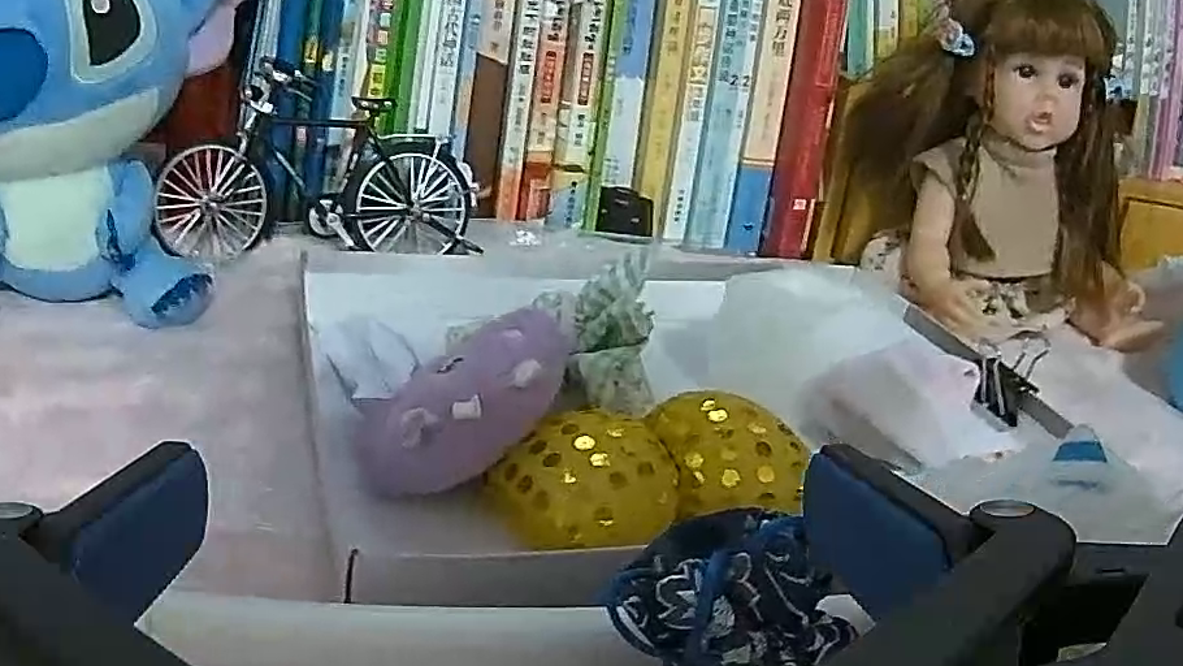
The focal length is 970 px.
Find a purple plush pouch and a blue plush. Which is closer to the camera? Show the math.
Purple plush pouch: pixel (492, 386), depth ≈ 29.2 cm
Blue plush: pixel (30, 40), depth ≈ 34.3 cm
Compare the depths: 29.2 < 34.3
Closer: purple plush pouch
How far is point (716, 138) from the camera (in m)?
0.63
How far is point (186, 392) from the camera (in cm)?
36.1
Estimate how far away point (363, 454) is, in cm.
29.5
